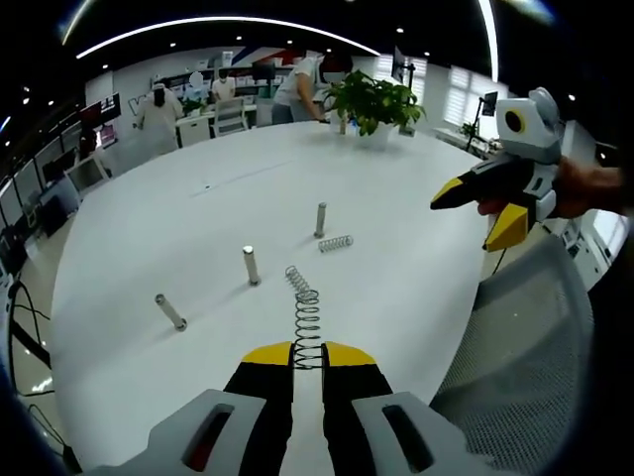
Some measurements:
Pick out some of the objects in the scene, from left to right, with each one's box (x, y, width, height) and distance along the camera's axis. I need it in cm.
1. metal bolt: [155, 294, 32, 37]; 19.5 cm
2. green potted plant: [182, 98, 23, 18]; 238.8 cm
3. white chair: [213, 97, 35, 40]; 237.4 cm
4. metal bolt: [243, 245, 18, 42]; 22.4 cm
5. white chair: [256, 97, 17, 31]; 200.4 cm
6. metal bolt: [314, 202, 13, 37]; 33.2 cm
7. green potted plant: [327, 70, 99, 77]; 61.6 cm

